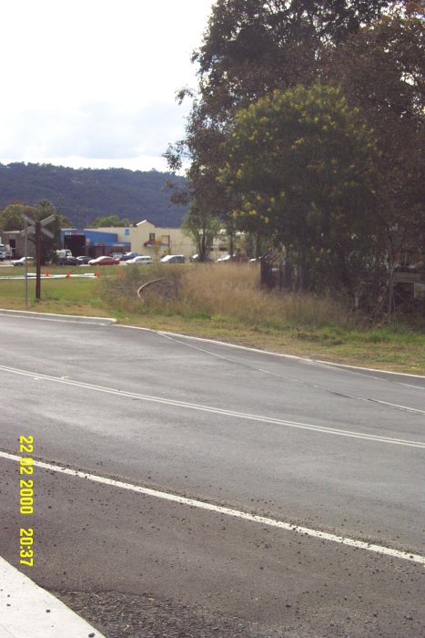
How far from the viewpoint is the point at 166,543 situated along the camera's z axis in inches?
208

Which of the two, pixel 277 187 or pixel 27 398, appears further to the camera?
pixel 277 187

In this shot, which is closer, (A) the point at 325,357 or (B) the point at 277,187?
(A) the point at 325,357

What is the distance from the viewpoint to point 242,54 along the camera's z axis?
3700 cm

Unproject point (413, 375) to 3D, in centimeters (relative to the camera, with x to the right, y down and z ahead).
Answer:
(367, 104, 1417)

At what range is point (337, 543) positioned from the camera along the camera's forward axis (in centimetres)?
533

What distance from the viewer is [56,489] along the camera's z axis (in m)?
6.46

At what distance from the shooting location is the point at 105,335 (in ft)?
63.3

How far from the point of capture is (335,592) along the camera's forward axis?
14.9 feet

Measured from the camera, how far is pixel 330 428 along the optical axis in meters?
9.14

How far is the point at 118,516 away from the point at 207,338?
13362 mm

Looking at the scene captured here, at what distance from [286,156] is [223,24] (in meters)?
15.9

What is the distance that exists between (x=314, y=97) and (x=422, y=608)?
70.4ft

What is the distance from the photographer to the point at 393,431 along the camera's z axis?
29.7 ft

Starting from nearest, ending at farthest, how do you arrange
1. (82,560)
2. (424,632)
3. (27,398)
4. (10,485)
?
(424,632), (82,560), (10,485), (27,398)

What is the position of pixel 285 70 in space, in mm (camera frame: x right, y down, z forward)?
(3210, -10933, 34219)

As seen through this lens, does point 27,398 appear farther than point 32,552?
Yes

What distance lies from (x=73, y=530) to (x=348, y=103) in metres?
21.7

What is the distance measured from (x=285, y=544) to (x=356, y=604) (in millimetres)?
976

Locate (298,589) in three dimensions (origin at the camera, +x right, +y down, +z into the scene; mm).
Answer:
(504, 1590, 4574)

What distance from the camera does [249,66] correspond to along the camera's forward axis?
116ft

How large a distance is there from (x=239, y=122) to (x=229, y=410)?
16840mm

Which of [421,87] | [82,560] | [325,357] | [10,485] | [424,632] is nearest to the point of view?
[424,632]
